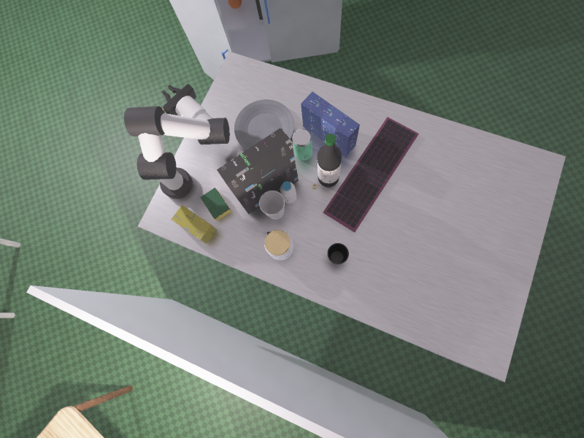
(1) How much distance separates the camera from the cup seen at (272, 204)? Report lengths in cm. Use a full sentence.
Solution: In this image, the depth of the cup seen at (272, 204) is roughly 130 centimetres.
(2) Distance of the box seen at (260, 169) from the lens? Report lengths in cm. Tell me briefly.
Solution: The box seen at (260, 169) sits 105 centimetres from the camera.
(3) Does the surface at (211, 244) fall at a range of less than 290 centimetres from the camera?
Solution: yes
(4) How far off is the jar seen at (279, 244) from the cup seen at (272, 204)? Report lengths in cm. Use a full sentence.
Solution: A string stretched from the cup seen at (272, 204) to the jar seen at (279, 244) would measure 19 centimetres.
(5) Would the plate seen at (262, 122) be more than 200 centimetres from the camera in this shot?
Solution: no
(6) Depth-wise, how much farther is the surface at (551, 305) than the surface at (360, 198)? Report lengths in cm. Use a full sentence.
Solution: Along the optical axis, the surface at (551, 305) is offset behind the surface at (360, 198) by 46 centimetres.
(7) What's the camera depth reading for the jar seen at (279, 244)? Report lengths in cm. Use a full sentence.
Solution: The jar seen at (279, 244) lies at roughly 116 centimetres from the camera.
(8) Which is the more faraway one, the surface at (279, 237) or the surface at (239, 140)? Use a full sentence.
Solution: Of the two, the surface at (279, 237) and the surface at (239, 140), the farther is the surface at (239, 140).
